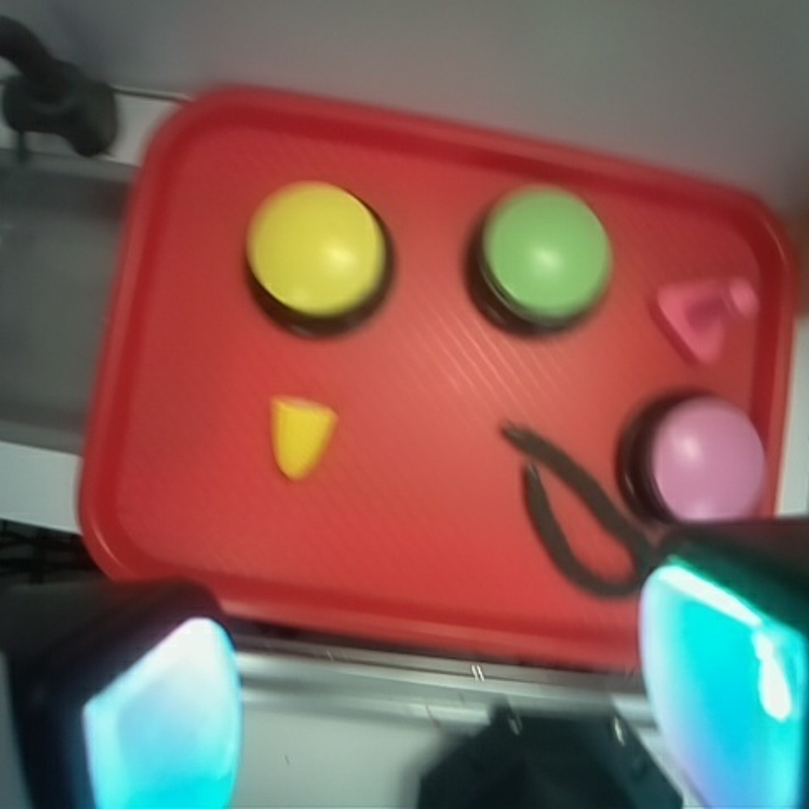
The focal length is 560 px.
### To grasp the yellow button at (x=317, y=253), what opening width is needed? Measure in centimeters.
7.6 cm

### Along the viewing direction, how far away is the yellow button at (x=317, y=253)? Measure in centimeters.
30.1 cm

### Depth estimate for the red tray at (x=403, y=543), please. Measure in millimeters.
332 mm

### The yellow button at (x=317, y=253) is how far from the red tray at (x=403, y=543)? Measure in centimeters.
17.3 cm

